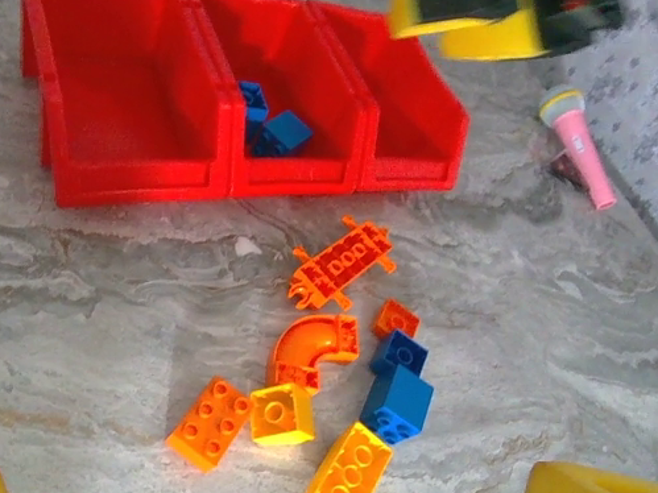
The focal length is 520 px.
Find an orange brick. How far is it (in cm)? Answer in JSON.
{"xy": [203, 436], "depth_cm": 30.0}
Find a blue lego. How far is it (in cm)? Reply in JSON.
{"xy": [394, 414], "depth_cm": 34.2}
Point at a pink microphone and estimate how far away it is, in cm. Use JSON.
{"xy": [563, 104], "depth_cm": 66.4}
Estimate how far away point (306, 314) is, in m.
0.394
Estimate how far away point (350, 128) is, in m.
0.421
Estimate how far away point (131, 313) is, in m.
0.341
